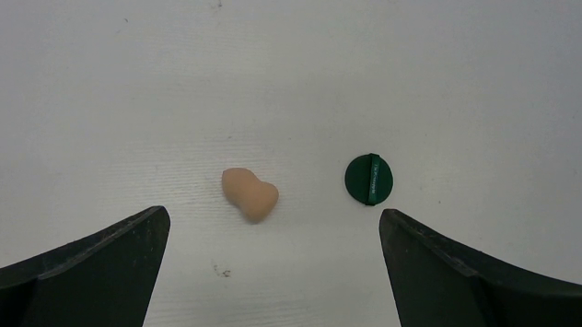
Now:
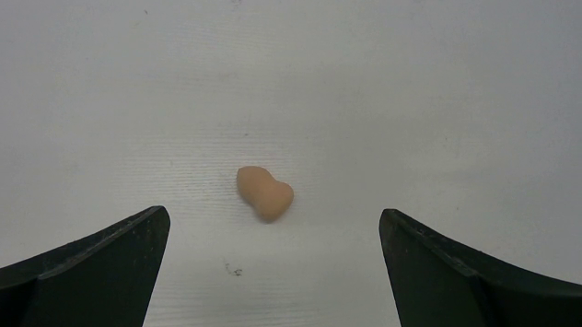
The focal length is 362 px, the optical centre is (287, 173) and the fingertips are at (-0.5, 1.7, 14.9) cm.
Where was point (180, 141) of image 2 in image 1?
[164, 146]
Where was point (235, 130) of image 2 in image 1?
[218, 133]
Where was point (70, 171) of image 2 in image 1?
[55, 180]
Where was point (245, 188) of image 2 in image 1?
[230, 190]
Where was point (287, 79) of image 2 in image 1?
[268, 82]
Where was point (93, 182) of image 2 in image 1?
[78, 190]
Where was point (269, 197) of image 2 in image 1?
[255, 198]
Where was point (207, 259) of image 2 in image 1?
[195, 261]
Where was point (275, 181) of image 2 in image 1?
[260, 181]
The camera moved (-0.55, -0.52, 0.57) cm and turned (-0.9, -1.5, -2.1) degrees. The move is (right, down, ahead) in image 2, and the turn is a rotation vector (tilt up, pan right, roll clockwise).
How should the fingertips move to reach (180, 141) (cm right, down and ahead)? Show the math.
Same point in image 1: (164, 146)
Lens distortion: small
Corrected for the turn = (164, 146) rotated by (0.9, 1.5, 2.1) degrees = (175, 136)
Disparity in x = 175 - 180 = -5 px, too small to triangulate
Depth by eye ≈ 33.8 cm
Right of the camera = (x - centre x) * depth / focal length = (180 - 287) * 33.8 / 362 = -10.0 cm
Down from the camera = (y - centre y) * depth / focal length = (141 - 173) * 33.8 / 362 = -3.0 cm
From the fingertips = (right, down, depth) - fingertips = (-10.0, -3.0, 33.8) - (-0.5, 1.7, 14.9) = (-9.5, -4.7, 18.9) cm
Would the fingertips close on that exact spot? no
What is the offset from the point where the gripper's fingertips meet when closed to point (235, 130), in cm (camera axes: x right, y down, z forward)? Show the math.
Same point in image 1: (218, 133)
Lens distortion: small
Corrected for the turn = (218, 133) rotated by (0.9, 1.5, 2.1) degrees = (229, 125)
Disparity in x = 229 - 235 = -6 px, too small to triangulate
Depth by eye ≈ 34.8 cm
Right of the camera = (x - centre x) * depth / focal length = (235 - 287) * 34.8 / 362 = -5.0 cm
Down from the camera = (y - centre y) * depth / focal length = (130 - 173) * 34.8 / 362 = -4.1 cm
From the fingertips = (right, down, depth) - fingertips = (-5.0, -4.1, 34.8) - (-0.5, 1.7, 14.9) = (-4.5, -5.8, 19.9) cm
Would the fingertips close on that exact spot? no
